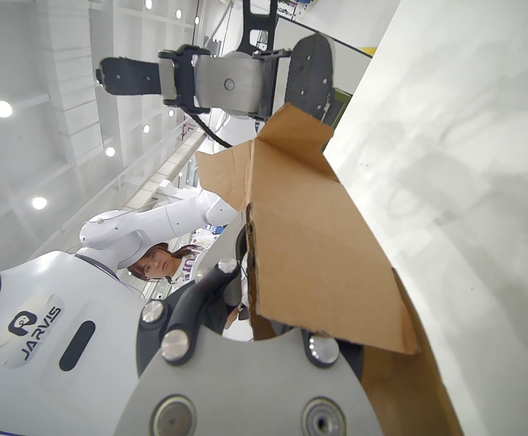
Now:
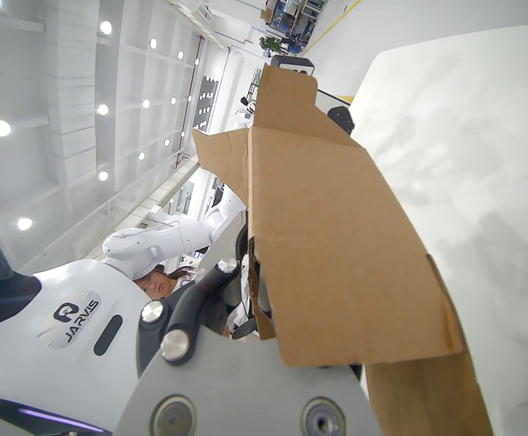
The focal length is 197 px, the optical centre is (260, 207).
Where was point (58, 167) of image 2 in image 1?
[64, 144]
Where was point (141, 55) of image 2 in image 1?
[136, 18]
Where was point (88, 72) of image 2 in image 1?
[83, 41]
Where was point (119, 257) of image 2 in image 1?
[97, 246]
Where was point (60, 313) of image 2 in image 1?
[15, 324]
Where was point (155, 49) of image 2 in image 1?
[151, 10]
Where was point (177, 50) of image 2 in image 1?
[174, 8]
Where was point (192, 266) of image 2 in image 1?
[196, 245]
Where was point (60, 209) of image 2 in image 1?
[72, 188]
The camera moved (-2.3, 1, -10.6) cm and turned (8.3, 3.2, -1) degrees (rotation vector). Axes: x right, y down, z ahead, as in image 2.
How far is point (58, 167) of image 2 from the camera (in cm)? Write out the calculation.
In image 1: (64, 144)
Lens distortion: too large to triangulate
Depth by eye ≈ 373.3 cm
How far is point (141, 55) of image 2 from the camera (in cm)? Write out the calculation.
In image 1: (136, 18)
Lens distortion: too large to triangulate
Depth by eye ≈ 431.2 cm
